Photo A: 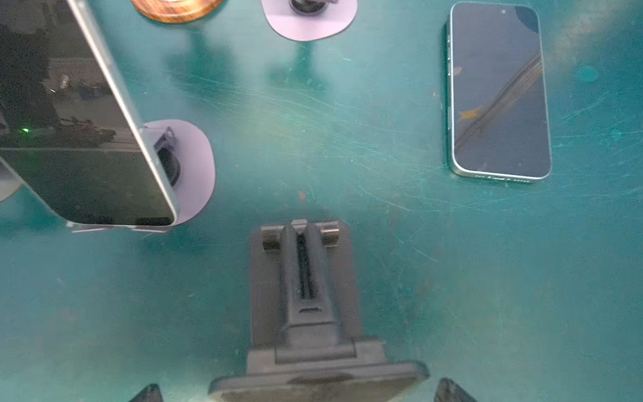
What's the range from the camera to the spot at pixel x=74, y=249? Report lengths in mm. 171 millimetres
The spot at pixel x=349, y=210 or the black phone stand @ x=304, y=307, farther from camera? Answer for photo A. the spot at pixel x=349, y=210
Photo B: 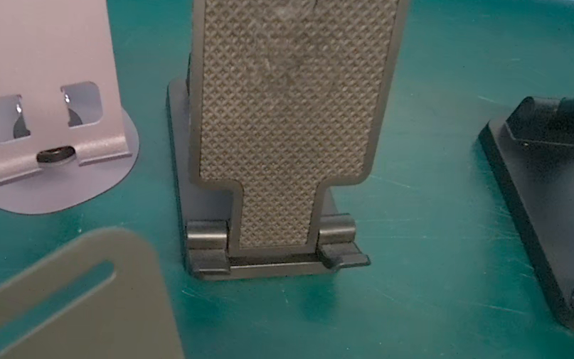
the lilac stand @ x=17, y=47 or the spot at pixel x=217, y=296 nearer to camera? the lilac stand @ x=17, y=47
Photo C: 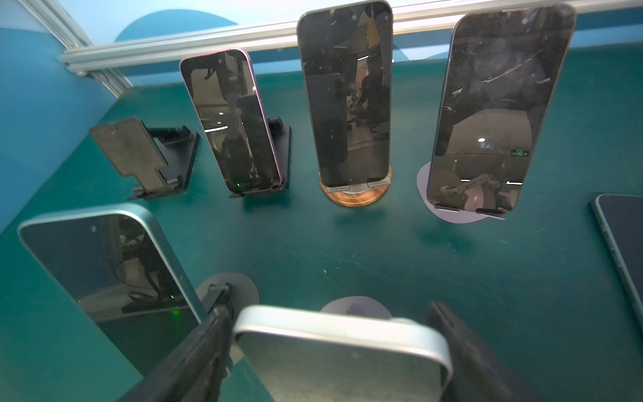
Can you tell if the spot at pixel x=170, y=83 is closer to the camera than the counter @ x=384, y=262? nope
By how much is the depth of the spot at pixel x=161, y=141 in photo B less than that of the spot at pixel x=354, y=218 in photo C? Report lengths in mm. 38 millimetres
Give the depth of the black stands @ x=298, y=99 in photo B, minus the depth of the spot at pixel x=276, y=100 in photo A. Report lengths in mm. -65 millimetres
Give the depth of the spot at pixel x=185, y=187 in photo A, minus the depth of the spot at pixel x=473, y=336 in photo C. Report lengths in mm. 118 millimetres
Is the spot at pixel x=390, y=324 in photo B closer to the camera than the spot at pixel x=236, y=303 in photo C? yep
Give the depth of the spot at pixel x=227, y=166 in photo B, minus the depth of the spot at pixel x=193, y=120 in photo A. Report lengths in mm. -50 millimetres
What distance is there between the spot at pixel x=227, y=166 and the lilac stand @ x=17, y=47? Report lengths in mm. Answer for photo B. 84 millimetres
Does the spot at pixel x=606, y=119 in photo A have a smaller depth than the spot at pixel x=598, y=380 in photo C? nope
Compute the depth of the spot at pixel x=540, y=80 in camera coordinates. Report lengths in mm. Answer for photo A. 255 millimetres
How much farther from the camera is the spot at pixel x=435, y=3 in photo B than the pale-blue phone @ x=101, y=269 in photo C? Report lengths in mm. 243 millimetres
